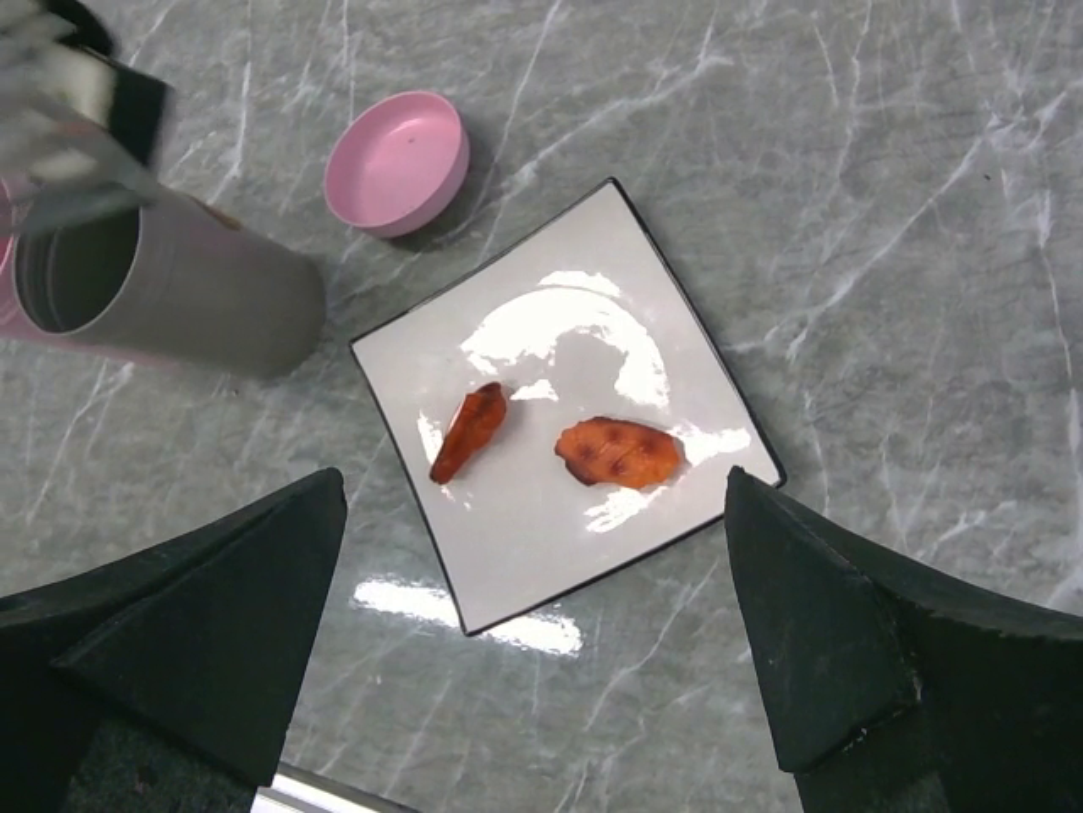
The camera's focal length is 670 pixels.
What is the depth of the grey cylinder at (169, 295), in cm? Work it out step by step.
Physical size ≈ 10.0 cm
Opposite edges: (158, 356), (187, 196)
Size in pixels = √((187 − 158)² + (356 − 196)²) = 163 px
Depth = focal length × physical size / size in pixels = 670 × 10.0 / 163 = 41.1 cm
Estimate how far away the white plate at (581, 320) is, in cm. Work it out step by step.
Physical size ≈ 21.1 cm
Opposite edges: (414, 486), (702, 328)
Size in pixels = √((702 − 414)² + (486 − 328)²) = 328 px
Depth = focal length × physical size / size in pixels = 670 × 21.1 / 328 = 43.1 cm
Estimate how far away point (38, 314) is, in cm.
38.0
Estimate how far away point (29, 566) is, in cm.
57.1
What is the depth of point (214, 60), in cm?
57.5
